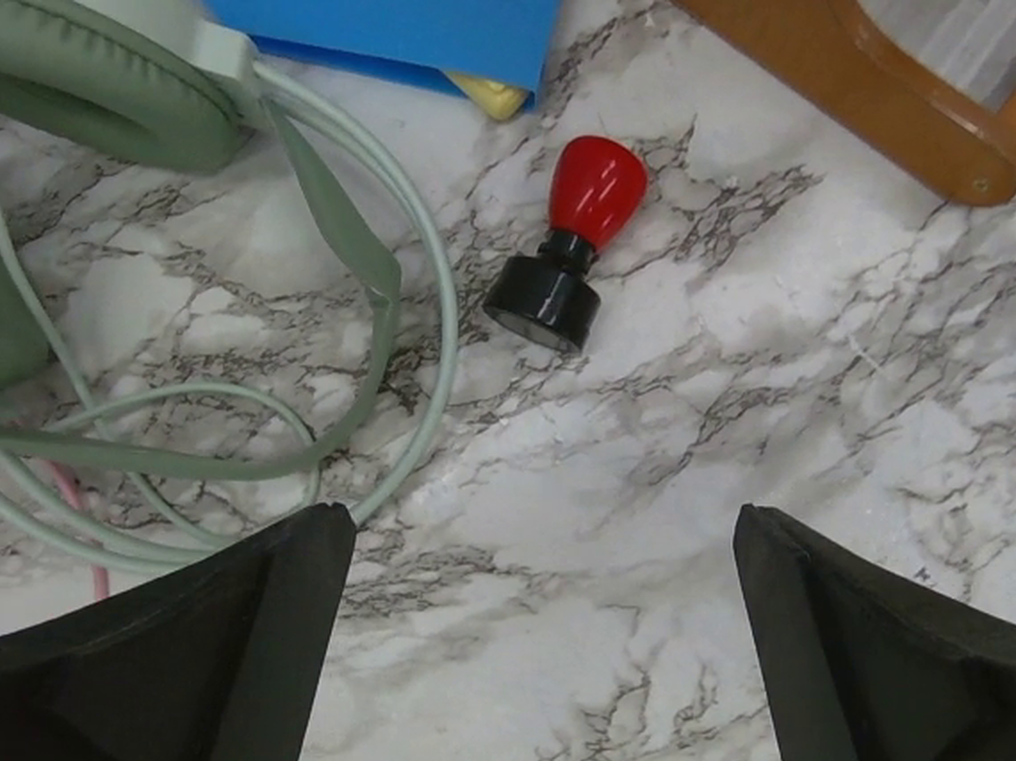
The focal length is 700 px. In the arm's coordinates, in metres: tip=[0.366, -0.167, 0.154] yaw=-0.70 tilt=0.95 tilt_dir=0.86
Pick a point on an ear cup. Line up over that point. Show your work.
Ear cup: at (81, 79)
Spot straight below the gripper: (552, 508)
Error right in the picture: about -0.137 m
Error up in the picture: about 0.127 m
Picture right, in the arm's axes = (cos(yaw), sin(yaw)) = (cos(-0.70), sin(-0.70)) = (0.765, -0.644)
Picture up, in the arm's axes = (-sin(yaw), cos(yaw)) = (0.644, 0.765)
Move = error right * picture right + error up * picture up = -0.137 * (0.765, -0.644) + 0.127 * (0.644, 0.765) = (-0.023, 0.185) m
Goal = tip + move = (0.366, -0.167) + (-0.023, 0.185) = (0.343, 0.018) m
Distance to move = sqrt((-0.023)^2 + 0.185^2) = 0.186 m
Lined up before the move (within 0.02 m)? 0.186 >= 0.02, so no
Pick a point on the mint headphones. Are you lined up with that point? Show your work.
Mint headphones: at (141, 81)
Spot straight below the gripper: (552, 508)
Error right in the picture: about -0.125 m
Error up in the picture: about 0.133 m
Picture right, in the arm's axes = (cos(yaw), sin(yaw)) = (cos(-0.70), sin(-0.70)) = (0.765, -0.644)
Picture up, in the arm's axes = (-sin(yaw), cos(yaw)) = (0.644, 0.765)
Move = error right * picture right + error up * picture up = -0.125 * (0.765, -0.644) + 0.133 * (0.644, 0.765) = (-0.010, 0.182) m
Goal = tip + move = (0.366, -0.167) + (-0.010, 0.182) = (0.356, 0.015) m
Distance to move = sqrt((-0.010)^2 + 0.182^2) = 0.182 m
Lined up (within 0.02 m)? 0.182 >= 0.02, so no
